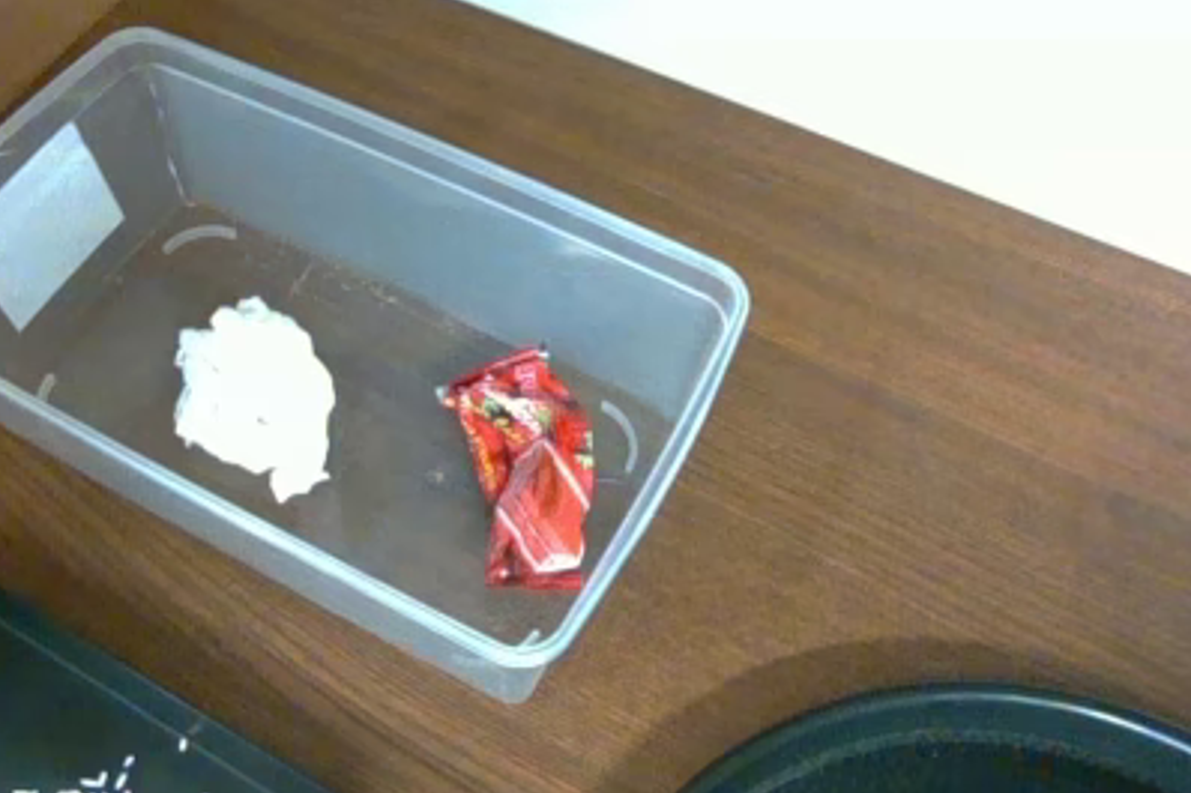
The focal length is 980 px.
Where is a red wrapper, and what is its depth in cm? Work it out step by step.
Position in the image: (522, 414)
Edges: (483, 485), (590, 458)
Size in pixels = sqrt((590 - 483)^2 + (485 - 458)^2) = 110 px
Real size: about 5.0 cm
Distance = focal length * real size / size in pixels = 980 * 5.0 / 110 = 44.5 cm
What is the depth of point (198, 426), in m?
0.438
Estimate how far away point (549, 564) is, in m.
0.405
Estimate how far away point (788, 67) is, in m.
0.531
